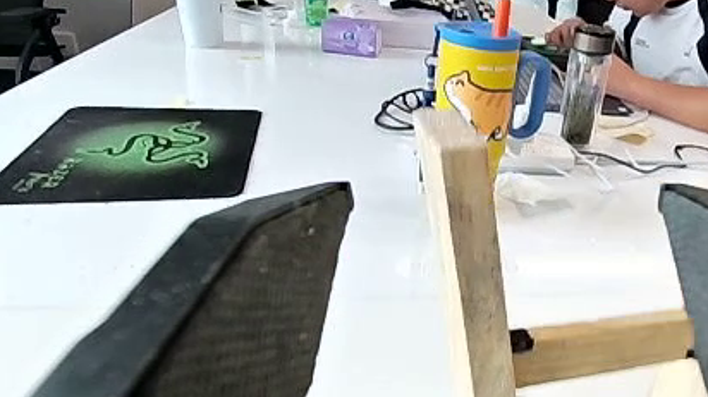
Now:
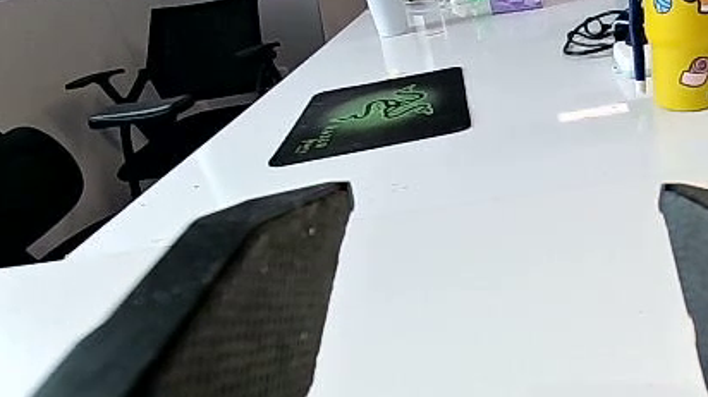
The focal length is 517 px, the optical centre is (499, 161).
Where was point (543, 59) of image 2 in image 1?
[352, 123]
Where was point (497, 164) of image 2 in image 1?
hidden
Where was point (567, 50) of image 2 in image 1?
[378, 120]
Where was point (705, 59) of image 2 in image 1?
hidden
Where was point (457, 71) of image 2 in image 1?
[256, 116]
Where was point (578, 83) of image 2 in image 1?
[377, 162]
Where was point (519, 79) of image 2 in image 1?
[317, 144]
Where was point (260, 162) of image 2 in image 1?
out of view
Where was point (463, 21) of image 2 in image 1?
[287, 50]
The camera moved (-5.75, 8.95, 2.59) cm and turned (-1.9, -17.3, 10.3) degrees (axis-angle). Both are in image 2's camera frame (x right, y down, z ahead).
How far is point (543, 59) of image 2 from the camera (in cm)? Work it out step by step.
Match in image 1: (352, 123)
Lens distortion: small
Corrected for the turn = (352, 123) rotated by (1.9, 17.3, -10.3) degrees = (505, 120)
Shift in y = 120 - 59 = 61 px
Pixels from centre = 120 - 161 = -41 px
Depth = (focal length * move down - pixels from centre * move ahead) / shift = (517 * 8.95 - (-41) * 2.59) / 61 = (4627.15 - (-106.19)) / 61 = 4733.34 / 61 = 77.6 cm
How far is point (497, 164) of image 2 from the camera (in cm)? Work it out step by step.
Match in image 1: hidden, so can't triangulate
Depth by eye: about 49.6 cm
